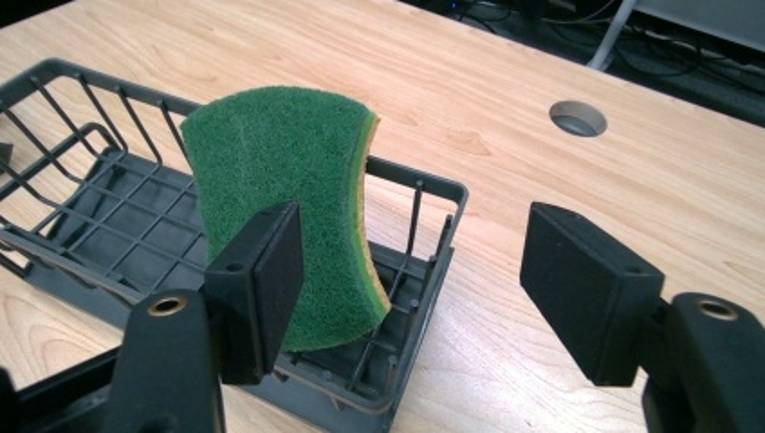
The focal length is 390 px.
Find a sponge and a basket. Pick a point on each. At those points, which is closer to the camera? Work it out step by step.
Sponge: at (276, 139), depth ≈ 14.6 cm
Basket: at (101, 237), depth ≈ 22.3 cm
Depths: 14.6 < 22.3
Closer to the camera: sponge
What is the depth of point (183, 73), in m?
0.37
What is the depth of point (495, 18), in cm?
174.3
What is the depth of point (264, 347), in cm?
7.4
